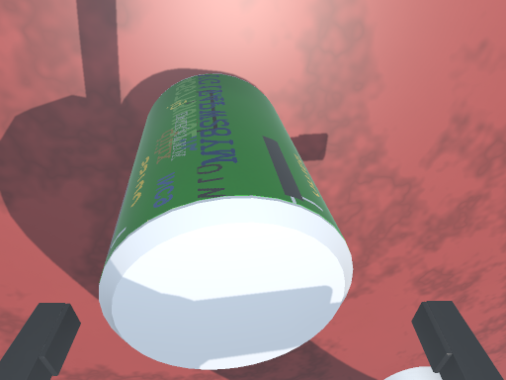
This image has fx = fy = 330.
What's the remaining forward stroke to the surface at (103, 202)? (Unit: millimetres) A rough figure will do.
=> 95mm
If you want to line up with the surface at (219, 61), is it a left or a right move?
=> left
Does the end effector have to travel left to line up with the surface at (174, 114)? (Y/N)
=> Y
